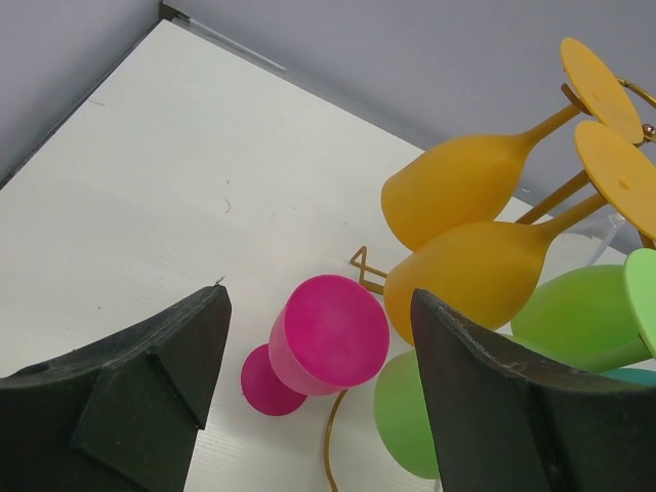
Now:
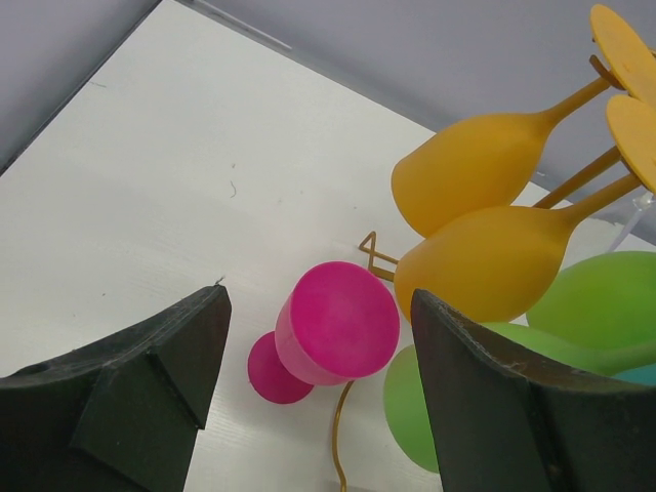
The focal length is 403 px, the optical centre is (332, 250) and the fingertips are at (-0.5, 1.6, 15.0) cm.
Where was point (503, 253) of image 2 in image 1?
[486, 266]
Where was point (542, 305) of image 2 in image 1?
[523, 317]
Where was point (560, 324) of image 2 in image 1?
[542, 334]
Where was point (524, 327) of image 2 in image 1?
[506, 336]
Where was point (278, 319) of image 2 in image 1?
[272, 331]
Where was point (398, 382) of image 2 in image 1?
[389, 390]
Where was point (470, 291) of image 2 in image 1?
[456, 302]
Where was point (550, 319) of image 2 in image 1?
[533, 329]
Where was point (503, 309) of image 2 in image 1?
[488, 319]
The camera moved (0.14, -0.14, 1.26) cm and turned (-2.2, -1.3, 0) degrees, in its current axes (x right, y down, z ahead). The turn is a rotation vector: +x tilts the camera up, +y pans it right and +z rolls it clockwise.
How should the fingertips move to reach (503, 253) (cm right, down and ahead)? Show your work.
In image 1: (486, 266)
Lens distortion: small
Corrected for the turn = (486, 266) rotated by (2.2, 1.3, 0) degrees = (496, 251)
Shift in x = 496 - 503 = -7 px, too small to triangulate
Depth ≈ 22.9 cm
Right of the camera = (x - centre x) × depth / focal length = (503 - 332) × 22.9 / 403 = 9.7 cm
Down from the camera = (y - centre y) × depth / focal length = (253 - 250) × 22.9 / 403 = 0.2 cm
Offset = (right, down, depth) - fingertips = (9.7, 0.2, 22.9) - (-0.5, 1.6, 15.0) = (10.2, -1.4, 7.9) cm
Between the fingers? no
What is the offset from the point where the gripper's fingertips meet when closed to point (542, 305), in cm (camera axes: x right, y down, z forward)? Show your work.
In image 1: (523, 317)
Lens distortion: small
Corrected for the turn = (523, 317) rotated by (2.2, 1.3, 0) degrees = (533, 302)
Shift in x = 533 - 542 = -9 px, too small to triangulate
Depth ≈ 30.9 cm
Right of the camera ≈ 16.3 cm
Down from the camera ≈ 4.3 cm
Offset = (right, down, depth) - fingertips = (16.3, 4.3, 30.9) - (-0.5, 1.6, 15.0) = (16.8, 2.7, 15.9) cm
Between the fingers? no
